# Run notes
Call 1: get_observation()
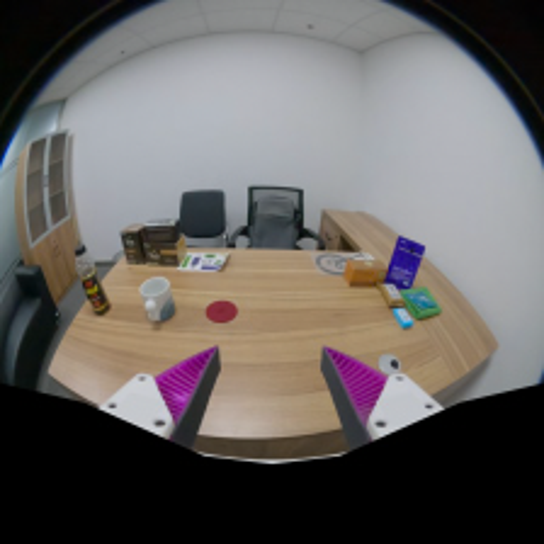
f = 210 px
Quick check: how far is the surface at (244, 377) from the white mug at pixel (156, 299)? The surface at (244, 377) and the white mug at pixel (156, 299) sit about 289 mm from each other.
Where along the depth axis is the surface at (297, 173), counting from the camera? From the look of it, the surface at (297, 173) is 1792 mm from the camera.
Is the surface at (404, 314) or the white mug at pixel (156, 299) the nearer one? Depth-wise, of the surface at (404, 314) and the white mug at pixel (156, 299), the nearer is the white mug at pixel (156, 299).
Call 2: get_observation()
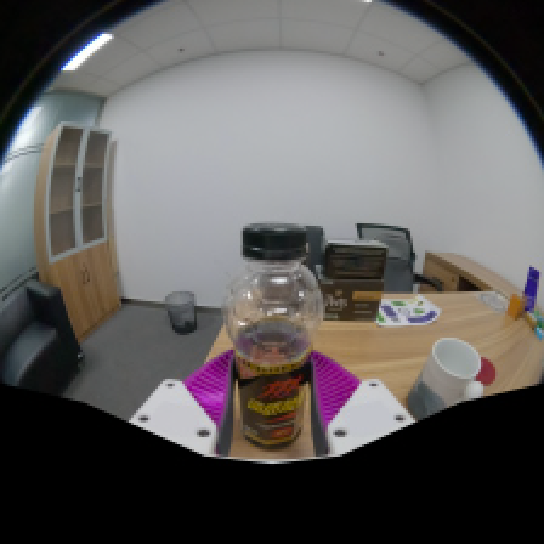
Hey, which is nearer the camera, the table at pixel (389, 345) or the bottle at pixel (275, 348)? Of the table at pixel (389, 345) and the bottle at pixel (275, 348), the camera is closer to the bottle.
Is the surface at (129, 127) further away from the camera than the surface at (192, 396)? yes
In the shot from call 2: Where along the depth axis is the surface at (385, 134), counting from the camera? The surface at (385, 134) appears at a camera distance of 1330 mm.
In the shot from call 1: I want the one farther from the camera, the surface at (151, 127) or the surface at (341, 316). Of the surface at (151, 127) and the surface at (341, 316), the one farther from the camera is the surface at (151, 127).
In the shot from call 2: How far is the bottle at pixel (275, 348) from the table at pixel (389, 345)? The distance of the bottle at pixel (275, 348) from the table at pixel (389, 345) is about 347 mm.
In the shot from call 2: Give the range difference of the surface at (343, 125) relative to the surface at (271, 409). The difference in camera distance, the surface at (343, 125) minus the surface at (271, 409), is 1229 mm.
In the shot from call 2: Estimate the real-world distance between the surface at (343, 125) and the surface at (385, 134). The segment joining the surface at (343, 125) and the surface at (385, 134) has a length of 383 mm.
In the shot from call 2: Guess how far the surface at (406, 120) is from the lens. From where the picture was taken, the surface at (406, 120) is about 1241 mm away.
